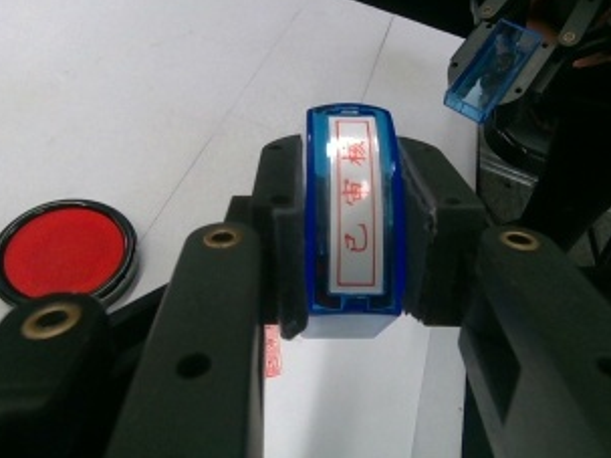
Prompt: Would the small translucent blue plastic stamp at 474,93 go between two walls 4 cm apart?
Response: yes

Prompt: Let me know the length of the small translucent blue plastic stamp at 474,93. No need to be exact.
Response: ~5 cm

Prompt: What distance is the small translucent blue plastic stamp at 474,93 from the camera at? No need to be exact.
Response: ~21 cm

